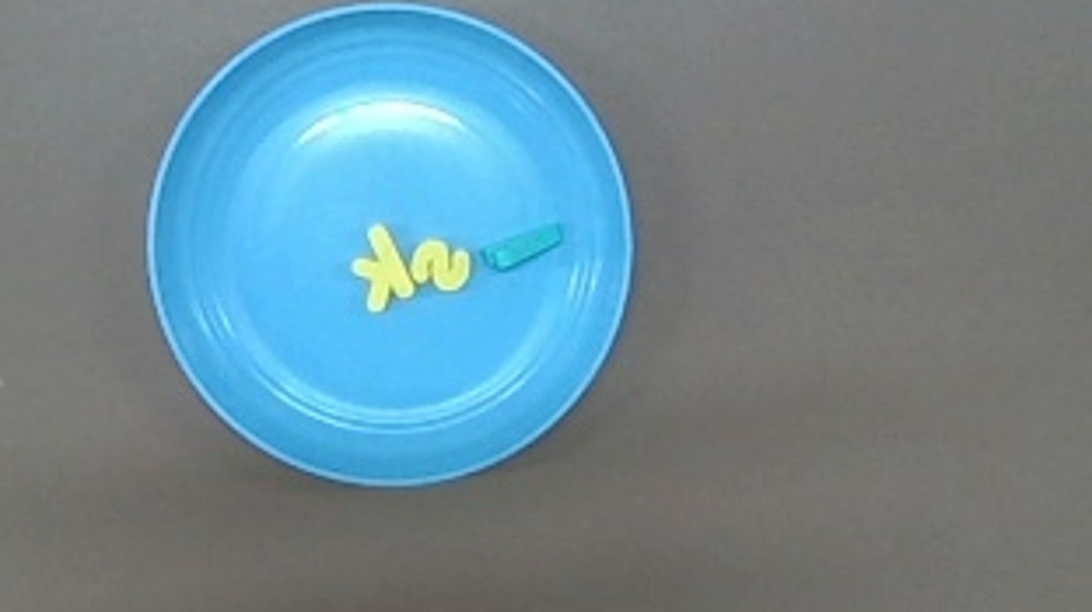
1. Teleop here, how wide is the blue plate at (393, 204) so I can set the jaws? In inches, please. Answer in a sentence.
The real width of the blue plate at (393, 204) is roughly 7.8 in.
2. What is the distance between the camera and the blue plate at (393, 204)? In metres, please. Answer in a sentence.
From the lens, the blue plate at (393, 204) is about 0.568 m away.
